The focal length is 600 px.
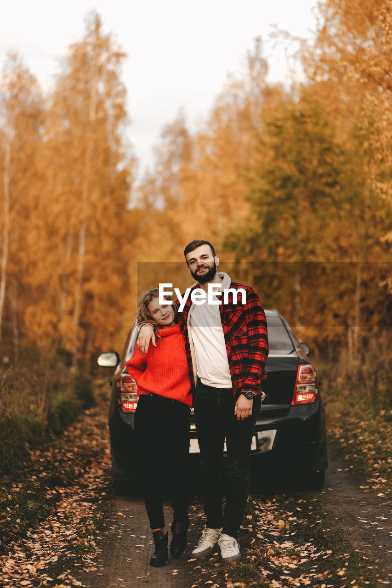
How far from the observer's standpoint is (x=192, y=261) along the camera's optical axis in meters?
3.99

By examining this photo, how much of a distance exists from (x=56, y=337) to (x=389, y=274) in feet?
28.8

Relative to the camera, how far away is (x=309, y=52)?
38.5 feet

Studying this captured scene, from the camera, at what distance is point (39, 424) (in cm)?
799

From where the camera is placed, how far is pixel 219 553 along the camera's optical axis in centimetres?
416

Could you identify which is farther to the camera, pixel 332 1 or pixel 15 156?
pixel 15 156

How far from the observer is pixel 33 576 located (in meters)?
3.93

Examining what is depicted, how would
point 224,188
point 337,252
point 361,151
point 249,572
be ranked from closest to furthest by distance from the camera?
point 249,572, point 361,151, point 337,252, point 224,188

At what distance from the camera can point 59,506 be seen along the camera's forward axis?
218 inches

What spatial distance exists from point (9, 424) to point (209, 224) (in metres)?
21.0

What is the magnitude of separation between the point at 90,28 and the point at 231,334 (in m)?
25.5

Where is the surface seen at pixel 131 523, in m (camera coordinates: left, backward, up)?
(0.55, -5.10, -1.96)

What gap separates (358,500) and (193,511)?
1499 mm

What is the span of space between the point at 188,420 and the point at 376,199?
12.2 meters

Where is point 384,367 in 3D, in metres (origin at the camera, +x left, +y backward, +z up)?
(-3.28, -10.42, -1.28)

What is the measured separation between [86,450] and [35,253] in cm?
2061

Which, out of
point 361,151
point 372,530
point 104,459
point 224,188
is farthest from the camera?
point 224,188

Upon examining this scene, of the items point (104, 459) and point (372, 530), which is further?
point (104, 459)

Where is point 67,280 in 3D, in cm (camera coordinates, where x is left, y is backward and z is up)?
(587, -2727, 62)

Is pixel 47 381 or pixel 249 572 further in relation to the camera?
pixel 47 381

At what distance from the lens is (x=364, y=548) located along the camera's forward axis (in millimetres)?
4082

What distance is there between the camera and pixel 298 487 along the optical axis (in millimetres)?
5902

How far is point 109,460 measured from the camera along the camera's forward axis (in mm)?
7809
